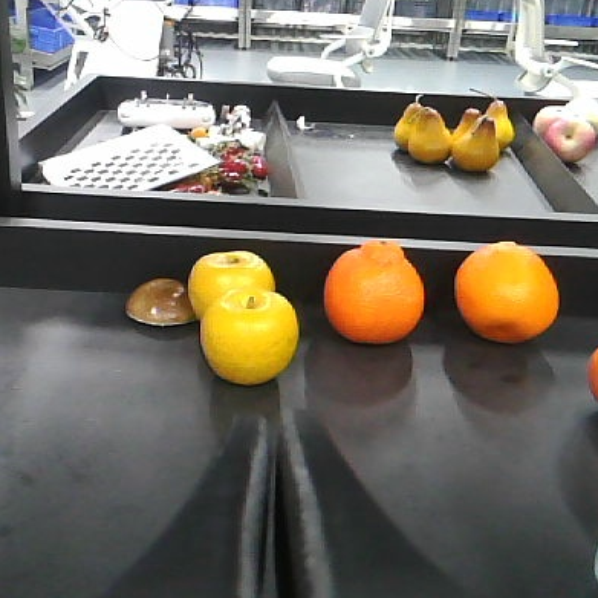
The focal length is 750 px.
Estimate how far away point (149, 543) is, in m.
0.471
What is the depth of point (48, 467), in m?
0.533
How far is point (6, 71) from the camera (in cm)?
79.3
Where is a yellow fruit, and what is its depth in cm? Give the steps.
Position in the image: (250, 329)
Edge pixels: (201, 336), (297, 336)
Size in pixels = 297 - 201 = 96 px
True size ~ 8.2 cm
Depth = focal length * true size / size in pixels = 750 * 8.2 / 96 = 64.1 cm
